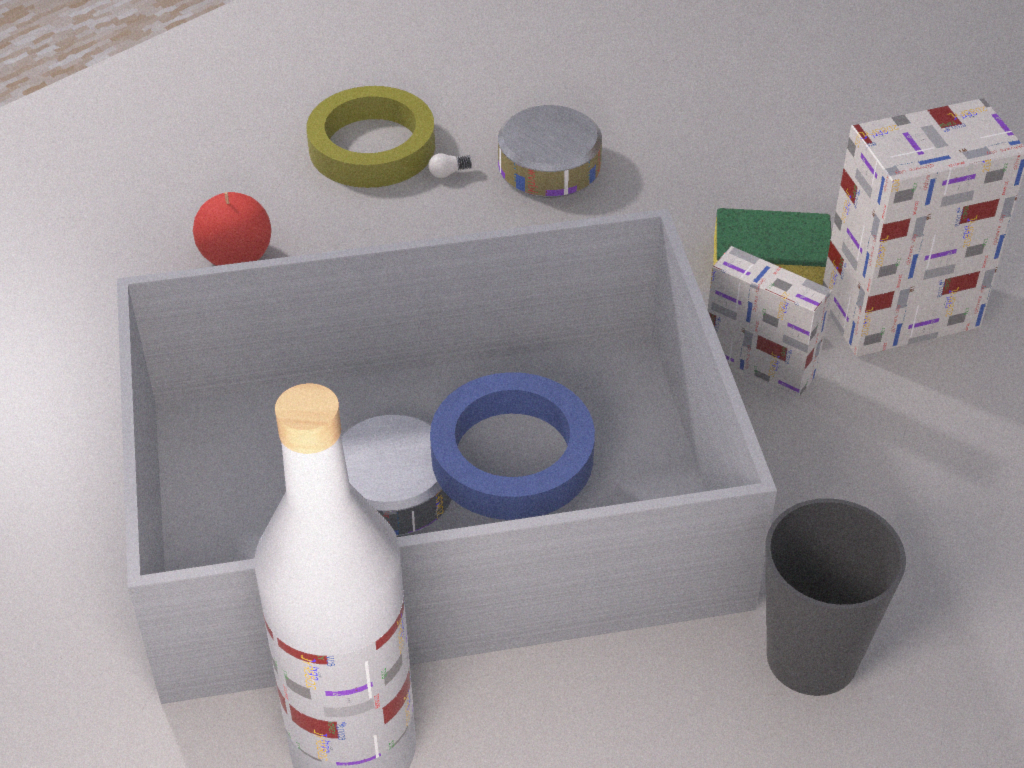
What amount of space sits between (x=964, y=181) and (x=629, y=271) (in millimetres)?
238

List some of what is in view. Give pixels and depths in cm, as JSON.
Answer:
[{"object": "bulb", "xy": [448, 164], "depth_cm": 136.5}]

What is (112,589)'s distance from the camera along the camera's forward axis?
109.1 centimetres

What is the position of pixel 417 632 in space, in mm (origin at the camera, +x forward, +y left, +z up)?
(1026, 58, -152)

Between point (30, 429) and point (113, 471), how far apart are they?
0.076 metres

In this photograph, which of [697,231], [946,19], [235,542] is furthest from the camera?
[946,19]

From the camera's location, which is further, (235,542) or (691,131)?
(691,131)

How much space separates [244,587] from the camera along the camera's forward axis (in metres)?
0.963

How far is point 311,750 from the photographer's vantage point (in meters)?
0.952

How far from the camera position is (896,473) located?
1156mm

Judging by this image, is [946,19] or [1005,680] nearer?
[1005,680]

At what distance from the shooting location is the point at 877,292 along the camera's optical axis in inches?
46.78

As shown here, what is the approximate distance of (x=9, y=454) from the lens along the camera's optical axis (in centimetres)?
117.2

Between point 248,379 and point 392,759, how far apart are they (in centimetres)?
34.0

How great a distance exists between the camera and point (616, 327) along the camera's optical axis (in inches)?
48.51

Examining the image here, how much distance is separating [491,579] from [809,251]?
16.39 inches

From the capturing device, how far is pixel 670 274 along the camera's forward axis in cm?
115.6

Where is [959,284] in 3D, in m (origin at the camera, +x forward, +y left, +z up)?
(1.210, -0.324, 0.072)
